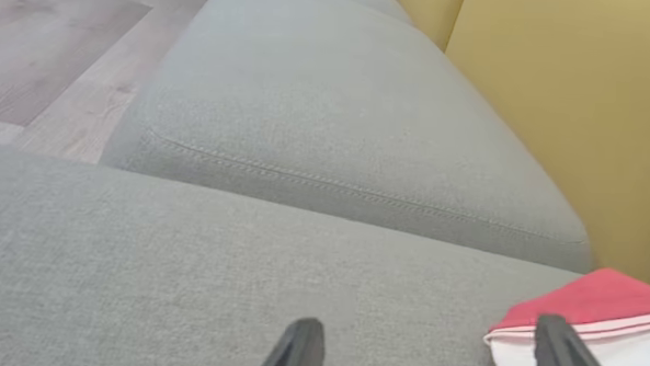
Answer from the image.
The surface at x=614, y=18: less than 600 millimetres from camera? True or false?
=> False
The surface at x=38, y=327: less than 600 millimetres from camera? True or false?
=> True
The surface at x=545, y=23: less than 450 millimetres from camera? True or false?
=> False
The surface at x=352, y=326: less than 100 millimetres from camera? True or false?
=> False
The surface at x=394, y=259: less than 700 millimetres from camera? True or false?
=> True
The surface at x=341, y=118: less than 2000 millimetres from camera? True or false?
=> True
